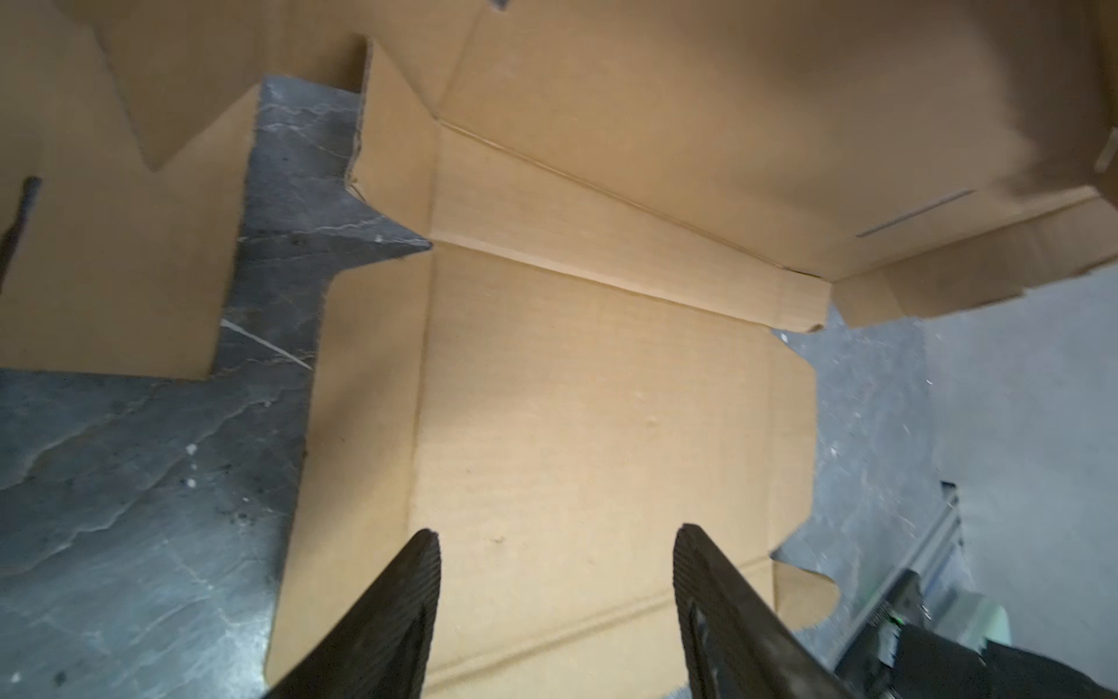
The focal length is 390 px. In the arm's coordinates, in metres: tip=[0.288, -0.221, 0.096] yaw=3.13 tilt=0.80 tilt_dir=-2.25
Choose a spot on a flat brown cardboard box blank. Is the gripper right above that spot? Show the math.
Flat brown cardboard box blank: pixel (575, 424)
Going straight down, the gripper lands at: (446, 487)
Offset right in the picture ≈ 0.065 m
Offset up in the picture ≈ 0.021 m
Picture right, in the arm's axes = (cos(yaw), sin(yaw)) = (cos(3.13), sin(3.13)) = (-1.000, 0.012)
Picture up, in the arm's axes = (-sin(yaw), cos(yaw)) = (-0.012, -1.000)
Move = offset right × picture right + offset up × picture up = 0.065 × (-1.000, 0.012) + 0.021 × (-0.012, -1.000) = (-0.065, -0.020) m
New position = tip + move = (0.288, -0.221) + (-0.065, -0.020) = (0.223, -0.241) m
Distance to move = √((-0.065)² + (-0.020)²) = 0.068 m
Lined up (within 0.02 m)? 0.068 ≥ 0.02, so no
